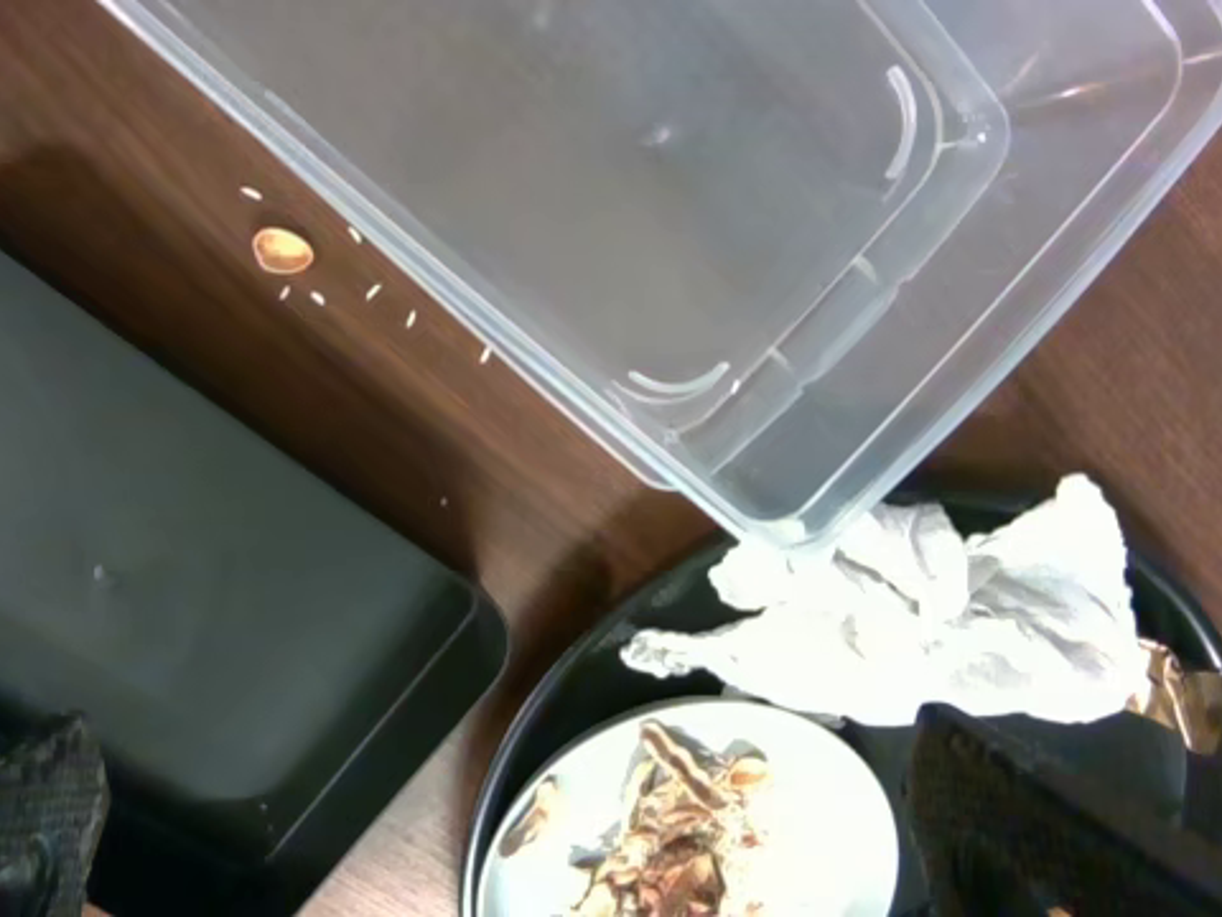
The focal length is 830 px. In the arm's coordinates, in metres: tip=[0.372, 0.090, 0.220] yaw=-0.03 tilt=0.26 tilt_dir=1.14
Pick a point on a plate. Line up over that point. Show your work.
Plate: pixel (828, 816)
Spot straight below the gripper: (448, 419)
Gap right in the picture ≈ 0.166 m
Gap up in the picture ≈ -0.176 m
Picture right, in the arm's axes = (cos(yaw), sin(yaw)) = (cos(-0.03), sin(-0.03)) = (1.000, -0.030)
Picture up, in the arm's axes = (-sin(yaw), cos(yaw)) = (0.030, 1.000)
Move = gap right × picture right + gap up × picture up = 0.166 × (1.000, -0.030) + (-0.176) × (0.030, 1.000) = (0.161, -0.181) m
Goal = tip + move = (0.372, 0.090) + (0.161, -0.181) = (0.533, -0.091) m
Distance to move = √(0.161² + (-0.181)²) = 0.242 m
Already lined up (within 0.02 m)? 0.242 ≥ 0.02, so no
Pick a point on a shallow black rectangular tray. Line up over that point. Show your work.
Shallow black rectangular tray: pixel (281, 658)
Spot straight below the gripper: (448, 419)
Gap right in the picture ≈ -0.068 m
Gap up in the picture ≈ -0.098 m
Picture right, in the arm's axes = (cos(yaw), sin(yaw)) = (cos(-0.03), sin(-0.03)) = (1.000, -0.030)
Picture up, in the arm's axes = (-sin(yaw), cos(yaw)) = (0.030, 1.000)
Move = gap right × picture right + gap up × picture up = -0.068 × (1.000, -0.030) + (-0.098) × (0.030, 1.000) = (-0.071, -0.096) m
Goal = tip + move = (0.372, 0.090) + (-0.071, -0.096) = (0.301, -0.006) m
Distance to move = √((-0.071)² + (-0.096)²) = 0.119 m
Already lined up (within 0.02 m)? 0.119 ≥ 0.02, so no
